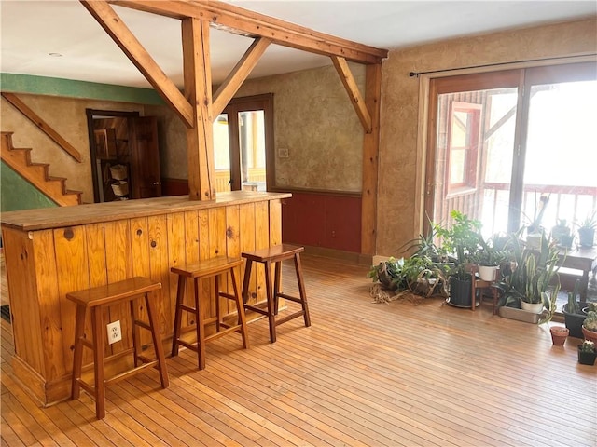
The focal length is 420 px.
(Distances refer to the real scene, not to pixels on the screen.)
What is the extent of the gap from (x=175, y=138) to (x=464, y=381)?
6.59 metres

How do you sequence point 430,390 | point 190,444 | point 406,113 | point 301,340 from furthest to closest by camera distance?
1. point 406,113
2. point 301,340
3. point 430,390
4. point 190,444

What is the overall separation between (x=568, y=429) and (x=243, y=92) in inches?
225

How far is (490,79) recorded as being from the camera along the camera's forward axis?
4.12 metres

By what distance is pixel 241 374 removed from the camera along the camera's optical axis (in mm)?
2676

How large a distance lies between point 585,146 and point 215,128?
229 inches

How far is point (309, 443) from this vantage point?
203 centimetres

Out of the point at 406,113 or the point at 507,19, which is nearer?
the point at 507,19

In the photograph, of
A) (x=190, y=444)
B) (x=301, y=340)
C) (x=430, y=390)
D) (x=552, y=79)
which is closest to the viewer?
(x=190, y=444)

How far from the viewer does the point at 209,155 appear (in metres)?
3.24

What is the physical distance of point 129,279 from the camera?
258cm

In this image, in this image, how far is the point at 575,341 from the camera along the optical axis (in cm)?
308

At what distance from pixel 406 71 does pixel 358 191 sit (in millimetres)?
1495

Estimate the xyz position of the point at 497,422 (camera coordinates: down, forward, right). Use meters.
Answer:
(1.04, 2.17, 1.04)

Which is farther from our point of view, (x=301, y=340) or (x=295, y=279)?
(x=295, y=279)

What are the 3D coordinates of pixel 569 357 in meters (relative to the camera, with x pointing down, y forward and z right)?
(0.92, 2.86, 1.86)

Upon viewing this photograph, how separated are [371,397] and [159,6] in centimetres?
283

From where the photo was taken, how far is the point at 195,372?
2.71 meters

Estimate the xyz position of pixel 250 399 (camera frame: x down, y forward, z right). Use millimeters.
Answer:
(1016, 2408, -278)

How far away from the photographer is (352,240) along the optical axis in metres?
5.40

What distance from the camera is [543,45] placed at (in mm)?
3746

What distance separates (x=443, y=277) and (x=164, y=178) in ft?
19.1

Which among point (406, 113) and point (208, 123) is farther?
point (406, 113)
